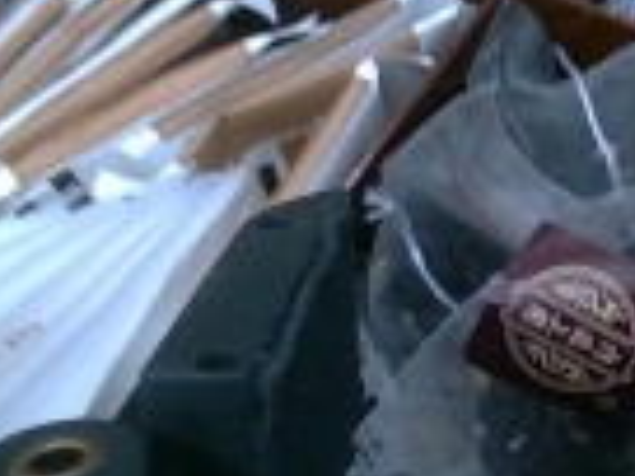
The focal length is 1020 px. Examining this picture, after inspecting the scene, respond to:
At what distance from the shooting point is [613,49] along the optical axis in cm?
16.2

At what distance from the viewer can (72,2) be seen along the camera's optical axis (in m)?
0.20

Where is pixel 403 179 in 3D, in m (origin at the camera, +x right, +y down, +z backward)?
(0.012, -0.008, -0.141)

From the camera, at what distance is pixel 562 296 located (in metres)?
0.12

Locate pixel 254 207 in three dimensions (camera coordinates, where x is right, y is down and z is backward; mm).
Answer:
(-8, -5, -152)

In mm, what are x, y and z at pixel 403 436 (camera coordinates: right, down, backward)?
(11, 25, -130)

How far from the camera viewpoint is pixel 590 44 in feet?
0.54

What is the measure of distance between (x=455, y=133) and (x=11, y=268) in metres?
0.07

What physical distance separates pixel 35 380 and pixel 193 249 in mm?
27

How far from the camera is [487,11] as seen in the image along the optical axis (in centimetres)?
16.3

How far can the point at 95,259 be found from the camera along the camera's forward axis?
15.2 cm

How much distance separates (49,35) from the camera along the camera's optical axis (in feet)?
0.65

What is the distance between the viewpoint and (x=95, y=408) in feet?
0.47

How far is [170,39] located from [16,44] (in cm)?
3.1

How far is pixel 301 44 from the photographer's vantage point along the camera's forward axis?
0.17m
